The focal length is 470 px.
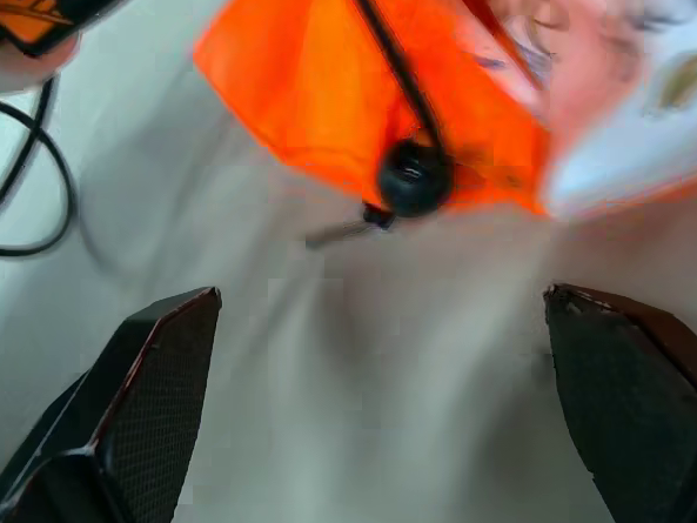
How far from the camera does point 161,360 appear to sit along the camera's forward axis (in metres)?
0.071

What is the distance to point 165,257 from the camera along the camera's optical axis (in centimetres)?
17.5

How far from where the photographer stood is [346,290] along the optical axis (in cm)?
12.3

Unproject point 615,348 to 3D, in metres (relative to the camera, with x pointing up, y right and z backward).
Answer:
(-0.014, 0.042, -0.073)

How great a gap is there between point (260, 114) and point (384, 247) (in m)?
0.048

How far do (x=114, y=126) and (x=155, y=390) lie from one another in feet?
0.730

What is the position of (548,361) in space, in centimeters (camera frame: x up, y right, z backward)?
(-2.0, 4.0, -9.3)

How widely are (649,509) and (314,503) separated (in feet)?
0.212

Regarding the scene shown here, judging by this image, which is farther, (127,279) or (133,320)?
(127,279)

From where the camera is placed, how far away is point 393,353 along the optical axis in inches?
4.28

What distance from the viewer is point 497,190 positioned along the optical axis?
0.094 m

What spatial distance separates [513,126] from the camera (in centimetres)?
8.8

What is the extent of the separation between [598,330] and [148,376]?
7.1 cm

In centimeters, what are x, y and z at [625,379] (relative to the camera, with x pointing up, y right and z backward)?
(-1.8, 4.2, -7.1)

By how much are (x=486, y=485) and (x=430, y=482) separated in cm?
1.1

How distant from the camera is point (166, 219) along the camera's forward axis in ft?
0.608

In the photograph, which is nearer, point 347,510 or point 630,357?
point 630,357

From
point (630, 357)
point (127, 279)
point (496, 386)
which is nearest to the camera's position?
point (630, 357)

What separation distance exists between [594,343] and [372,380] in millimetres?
49

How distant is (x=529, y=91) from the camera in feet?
0.284

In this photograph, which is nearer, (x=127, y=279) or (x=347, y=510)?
(x=347, y=510)

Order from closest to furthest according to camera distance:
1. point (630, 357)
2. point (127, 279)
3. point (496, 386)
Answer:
point (630, 357) → point (496, 386) → point (127, 279)

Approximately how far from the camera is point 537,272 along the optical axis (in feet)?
0.330
